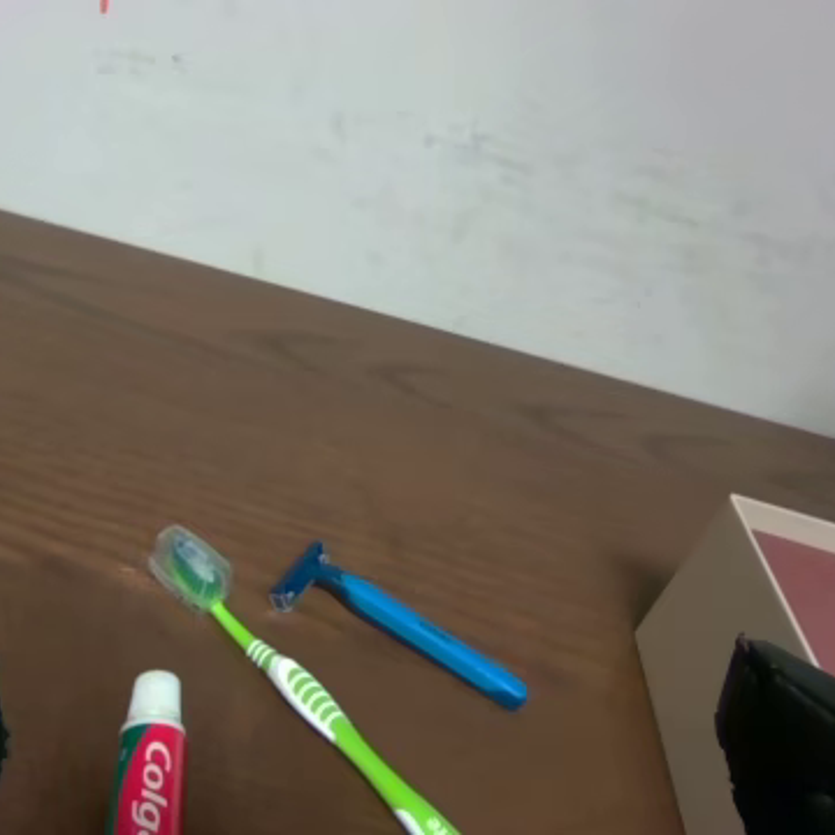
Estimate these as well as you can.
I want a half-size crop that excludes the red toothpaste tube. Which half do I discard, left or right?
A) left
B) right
A) left
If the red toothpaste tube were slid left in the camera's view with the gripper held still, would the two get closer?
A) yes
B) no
B) no
